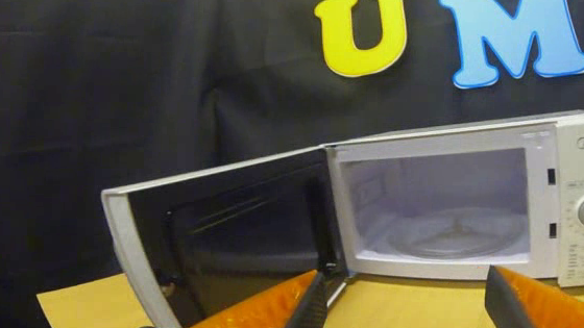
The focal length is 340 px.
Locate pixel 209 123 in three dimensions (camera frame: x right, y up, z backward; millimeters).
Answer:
(-302, 156, -1193)

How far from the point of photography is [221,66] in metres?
1.221

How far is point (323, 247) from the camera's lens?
1.453 ft

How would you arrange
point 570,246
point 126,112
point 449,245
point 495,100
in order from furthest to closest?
point 126,112
point 495,100
point 449,245
point 570,246

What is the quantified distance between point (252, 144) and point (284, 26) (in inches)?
17.96

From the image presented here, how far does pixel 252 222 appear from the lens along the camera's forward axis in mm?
333

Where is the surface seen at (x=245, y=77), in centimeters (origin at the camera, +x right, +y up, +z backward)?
(-17.4, 33.3, -115.0)

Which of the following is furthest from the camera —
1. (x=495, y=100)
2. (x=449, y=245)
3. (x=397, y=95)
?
(x=397, y=95)

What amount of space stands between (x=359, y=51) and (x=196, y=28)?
2.168 feet

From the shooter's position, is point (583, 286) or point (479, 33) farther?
point (479, 33)

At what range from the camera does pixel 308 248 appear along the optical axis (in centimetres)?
41.4

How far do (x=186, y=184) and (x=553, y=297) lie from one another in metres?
0.254

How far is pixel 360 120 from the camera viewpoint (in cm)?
89.6

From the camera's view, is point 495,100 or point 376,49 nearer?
point 495,100

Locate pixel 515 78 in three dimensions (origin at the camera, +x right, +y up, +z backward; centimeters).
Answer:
(49.1, 22.2, -62.3)

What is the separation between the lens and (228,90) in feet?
3.941

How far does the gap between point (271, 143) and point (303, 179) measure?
2.319 feet

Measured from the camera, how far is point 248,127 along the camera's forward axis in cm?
116.1

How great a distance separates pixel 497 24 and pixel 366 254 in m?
0.662

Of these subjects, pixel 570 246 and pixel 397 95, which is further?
pixel 397 95

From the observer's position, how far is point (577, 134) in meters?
0.242

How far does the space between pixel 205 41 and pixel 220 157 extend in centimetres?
49.2

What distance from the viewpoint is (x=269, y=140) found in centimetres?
111.3
